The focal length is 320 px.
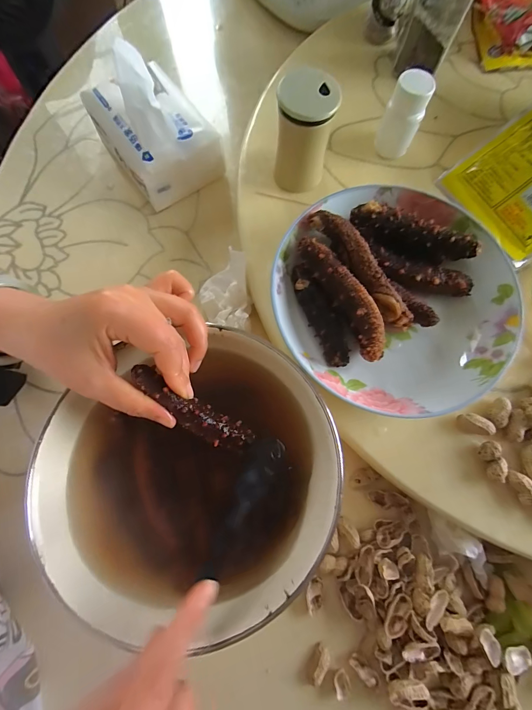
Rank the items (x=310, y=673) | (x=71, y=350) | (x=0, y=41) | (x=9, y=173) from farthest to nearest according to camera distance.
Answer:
1. (x=0, y=41)
2. (x=9, y=173)
3. (x=310, y=673)
4. (x=71, y=350)

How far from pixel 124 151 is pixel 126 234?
3.17 inches

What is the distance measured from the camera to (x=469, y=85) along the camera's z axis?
0.363 metres

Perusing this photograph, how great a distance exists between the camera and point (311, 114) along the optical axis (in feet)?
0.815

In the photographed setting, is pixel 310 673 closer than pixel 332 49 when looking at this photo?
Yes

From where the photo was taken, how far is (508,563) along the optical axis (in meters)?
0.260

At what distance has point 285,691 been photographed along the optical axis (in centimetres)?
25.2

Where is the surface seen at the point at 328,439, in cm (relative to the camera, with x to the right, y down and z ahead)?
(4.4, 6.0, 22.8)

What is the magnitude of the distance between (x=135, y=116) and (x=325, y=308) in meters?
0.251

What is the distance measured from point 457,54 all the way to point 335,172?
0.227 metres

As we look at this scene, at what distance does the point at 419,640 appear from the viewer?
0.247 metres

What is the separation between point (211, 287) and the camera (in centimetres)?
32.3

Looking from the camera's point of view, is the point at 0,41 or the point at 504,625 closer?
the point at 504,625

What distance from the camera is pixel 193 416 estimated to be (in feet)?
0.726

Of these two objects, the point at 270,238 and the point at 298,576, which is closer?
the point at 298,576

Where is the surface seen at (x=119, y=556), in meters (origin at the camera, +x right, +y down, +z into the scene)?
(-0.108, 0.148, 0.239)

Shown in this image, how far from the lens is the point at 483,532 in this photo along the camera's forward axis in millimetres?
247

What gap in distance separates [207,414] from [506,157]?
1.179 feet

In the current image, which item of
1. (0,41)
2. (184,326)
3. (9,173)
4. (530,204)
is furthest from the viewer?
(0,41)

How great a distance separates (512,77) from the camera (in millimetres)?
369

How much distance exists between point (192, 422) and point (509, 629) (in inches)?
11.55

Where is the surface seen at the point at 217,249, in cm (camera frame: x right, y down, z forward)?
(-5.2, -11.3, 34.7)

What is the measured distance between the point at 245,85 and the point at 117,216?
238 mm
